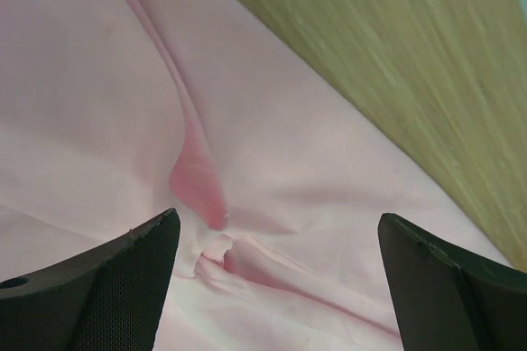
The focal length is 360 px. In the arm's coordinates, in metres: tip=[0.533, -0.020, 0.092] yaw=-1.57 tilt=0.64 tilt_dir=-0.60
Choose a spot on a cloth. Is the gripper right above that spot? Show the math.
Cloth: at (272, 185)
Where the gripper would land: (233, 167)
Gap right in the image ≈ 0.024 m
Gap up in the image ≈ -0.015 m
Image right, in the arm's axes = (cos(yaw), sin(yaw)) = (cos(-1.57), sin(-1.57)) = (0.001, -1.000)
Image up, in the arm's axes = (-sin(yaw), cos(yaw)) = (1.000, 0.001)
Move = gap right × image right + gap up × image up = 0.024 × (0.001, -1.000) + (-0.015) × (1.000, 0.001) = (-0.015, -0.024) m
Goal = tip + move = (0.533, -0.020) + (-0.015, -0.024) = (0.518, -0.044) m
Distance to move = √((-0.015)² + (-0.024)²) = 0.028 m
Lined up (within 0.02 m)? 0.028 ≥ 0.02, so no
